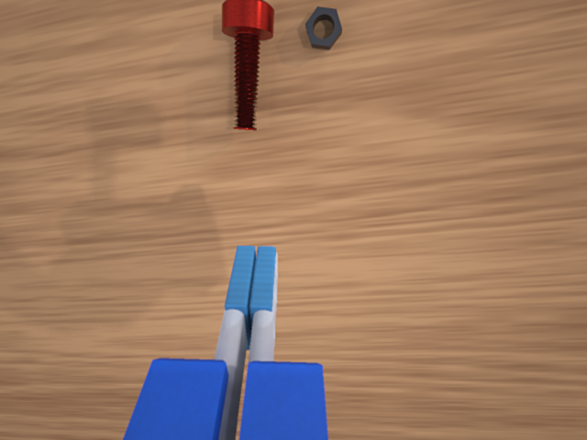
### camera distance: the spot at 120,434 less than the bolt at 248,33? Reply YES or NO.
NO

### What is the depth value of the nut at 318,17, in centimeters? Leave out the unit.
18.0

### Need depth of the spot at 574,126 from the camera. Measure in centimeters. Leave out the unit.
19.1

### The spot at 132,250 is less than 10 centimetres from camera, true? Reply YES or NO.
NO

### How far into the scene is the spot at 426,385, counting from the camera, in centimeters? Leave out the unit.
25.6

